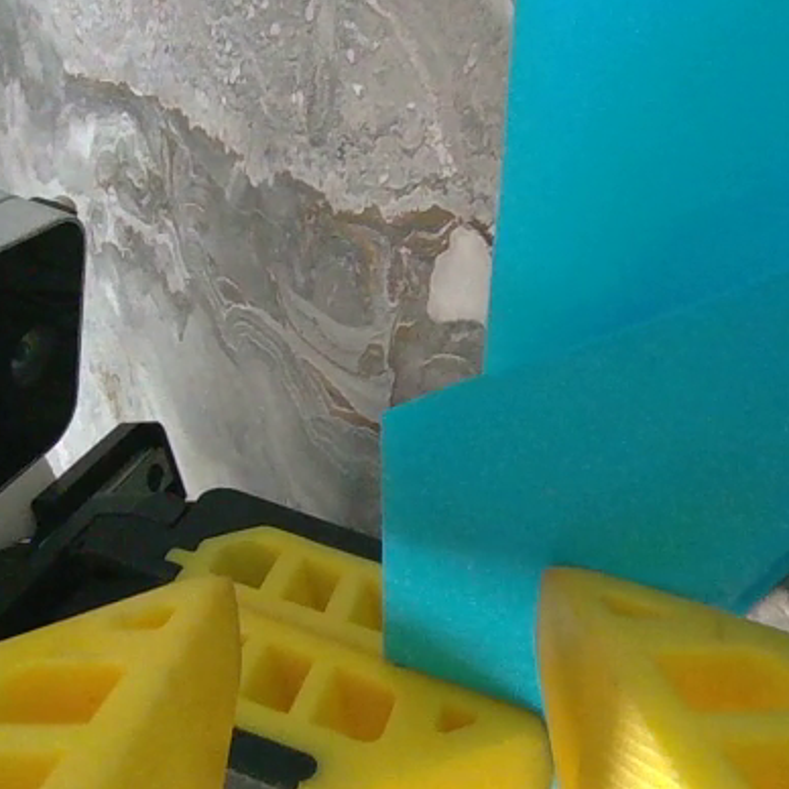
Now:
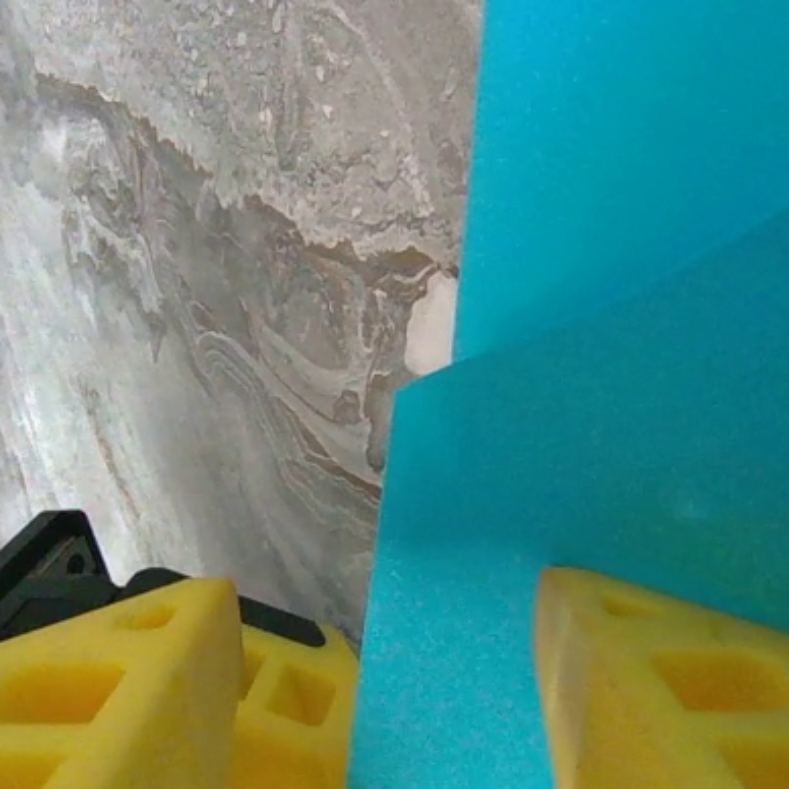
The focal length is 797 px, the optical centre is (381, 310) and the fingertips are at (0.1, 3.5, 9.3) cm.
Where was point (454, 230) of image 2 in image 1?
[474, 188]
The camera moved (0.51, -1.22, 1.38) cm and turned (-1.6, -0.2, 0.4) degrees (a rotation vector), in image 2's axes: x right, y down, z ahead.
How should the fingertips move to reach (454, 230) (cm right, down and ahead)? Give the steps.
Same point in image 1: (474, 188)
Lens distortion: small
With the camera's turn undone = (474, 188) rotated by (1.6, 0.2, -0.4) degrees = (476, 164)
Shift in y = 164 - 230 = -66 px
Pixels from centre = 164 - 310 = -146 px
Depth = (focal length * move down - pixels from centre * move ahead) / shift = (797 * (-1.22) - (-146) * 1.38) / (-66) = (-972.34 - (-201.48)) / (-66) = -770.86 / (-66) = 11.7 cm
Right of the camera = (x - centre x) * depth / focal length = (454 - 381) * 11.7 / 797 = 1.1 cm
Down from the camera = (y - centre y) * depth / focal length = (230 - 310) * 11.7 / 797 = -1.2 cm
From the fingertips = (right, down, depth) - fingertips = (1.1, -1.2, 11.7) - (0.1, 3.5, 9.3) = (1.0, -4.7, 2.4) cm
Between the fingers? no
